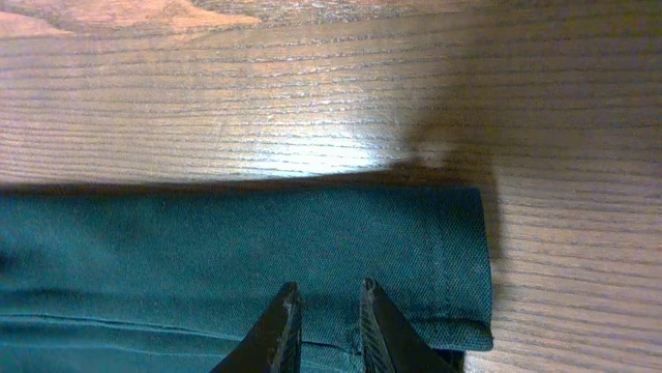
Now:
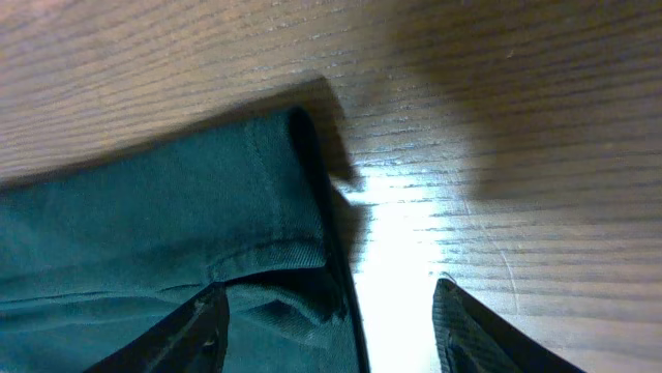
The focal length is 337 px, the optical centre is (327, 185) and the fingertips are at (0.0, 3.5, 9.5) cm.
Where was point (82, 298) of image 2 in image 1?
[146, 329]
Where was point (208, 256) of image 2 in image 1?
[348, 318]
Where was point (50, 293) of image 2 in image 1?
[109, 318]
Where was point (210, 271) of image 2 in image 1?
[351, 335]
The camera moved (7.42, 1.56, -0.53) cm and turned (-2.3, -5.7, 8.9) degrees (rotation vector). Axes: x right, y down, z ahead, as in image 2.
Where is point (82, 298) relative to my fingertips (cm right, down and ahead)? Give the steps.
Same point in image 1: (146, 329)
Lens distortion: small
Corrected for the turn = (146, 329) rotated by (2.3, 5.7, -8.9) degrees = (211, 330)
Disparity in x = 211 - 82 = 129 px
Pixels from centre = 211 - 327 = -116 px
Depth = (focal length * move right - pixels from centre * move ahead) / disparity = (337 * 7.42 - (-116) * (-0.53)) / 129 = (2500.54 - 61.48) / 129 = 2439.06 / 129 = 18.9 cm
Right of the camera ~ -14.0 cm
Down from the camera ~ 6.5 cm
Offset = (right, down, depth) - fingertips = (-14.0, 6.5, 18.9) - (0.0, 3.5, 9.5) = (-14.0, 3.0, 9.4) cm
If I closed now, would that point be between the fingertips? no
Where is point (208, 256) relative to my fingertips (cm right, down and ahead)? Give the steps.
Same point in image 1: (348, 318)
Lens distortion: small
Corrected for the turn = (348, 318) rotated by (2.3, 5.7, -8.9) degrees = (401, 297)
Disparity in x = 401 - 208 = 193 px
Pixels from centre = 401 - 327 = 74 px
Depth = (focal length * move right - pixels from centre * move ahead) / disparity = (337 * 7.42 - 74 * (-0.53)) / 193 = (2500.54 - (-39.22)) / 193 = 2539.76 / 193 = 13.2 cm
Right of the camera = (x - centre x) * depth / focal length = (208 - 327) * 13.2 / 337 = -4.7 cm
Down from the camera = (y - centre y) * depth / focal length = (256 - 185) * 13.2 / 337 = 2.8 cm
Offset = (right, down, depth) - fingertips = (-4.7, 2.8, 13.2) - (0.0, 3.5, 9.5) = (-4.7, -0.7, 3.7) cm
If I closed now, would that point be between the fingertips? no
